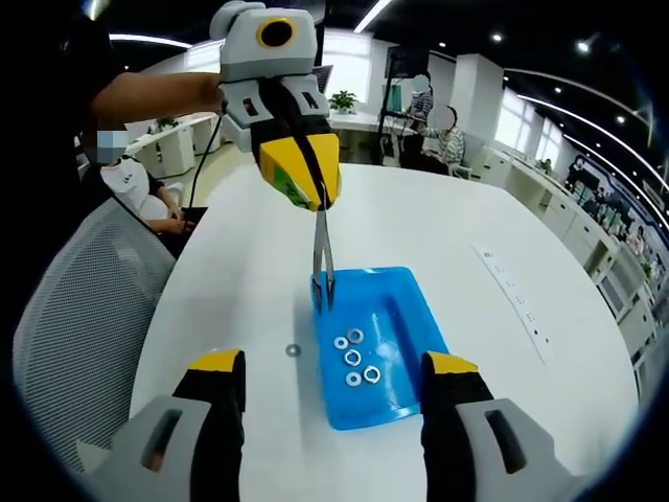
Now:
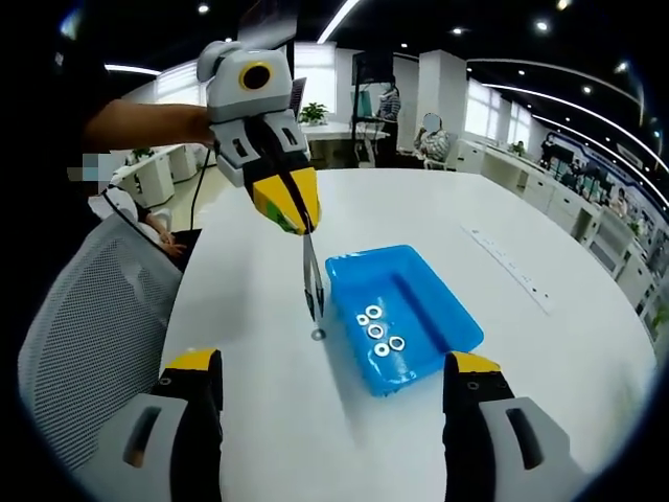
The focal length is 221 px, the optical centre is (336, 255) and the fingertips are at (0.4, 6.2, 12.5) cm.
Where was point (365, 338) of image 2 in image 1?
[339, 363]
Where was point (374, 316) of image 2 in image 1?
[355, 340]
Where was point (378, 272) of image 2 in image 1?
[371, 292]
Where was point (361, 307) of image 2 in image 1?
[343, 329]
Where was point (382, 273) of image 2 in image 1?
[374, 294]
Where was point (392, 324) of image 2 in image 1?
[372, 353]
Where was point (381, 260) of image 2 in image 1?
[375, 280]
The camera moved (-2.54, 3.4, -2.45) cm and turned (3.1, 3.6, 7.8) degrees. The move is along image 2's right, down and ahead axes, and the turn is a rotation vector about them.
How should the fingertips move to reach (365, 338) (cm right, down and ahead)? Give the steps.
Same point in image 1: (339, 363)
Lens distortion: too large to triangulate
Estimated depth ≈ 18.4 cm
Right of the camera ≈ 2.6 cm
Down from the camera ≈ 7.3 cm
From the fingertips = (right, down, depth) − fingertips = (2.6, 7.3, 18.4) − (0.4, 6.2, 12.5) = (2.2, 1.1, 5.9) cm
If I closed now, would that point be between the fingertips? no
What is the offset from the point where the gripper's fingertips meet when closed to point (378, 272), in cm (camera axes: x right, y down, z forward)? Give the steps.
Same point in image 1: (371, 292)
Lens distortion: small
With the camera's turn undone = (371, 292) rotated by (-3.1, -3.6, -7.8) degrees = (363, 300)
Parallax in y = 300 − 272 = 28 px
Pixels from centre = 300 − 255 = 45 px
Depth = (focal length × move down − pixels from centre × move ahead) ÷ parallax = (221 × 3.4 − 45 × (-2.45)) ÷ 28 = (751.4 − (-110.25)) ÷ 28 = 861.65 ÷ 28 = 30.8 cm
Right of the camera ≈ 6.1 cm
Down from the camera ≈ 2.4 cm
From the fingertips = (right, down, depth) − fingertips = (6.1, 2.4, 30.8) − (0.4, 6.2, 12.5) = (5.7, -3.8, 18.3) cm
If I closed now, would that point be between the fingertips? no
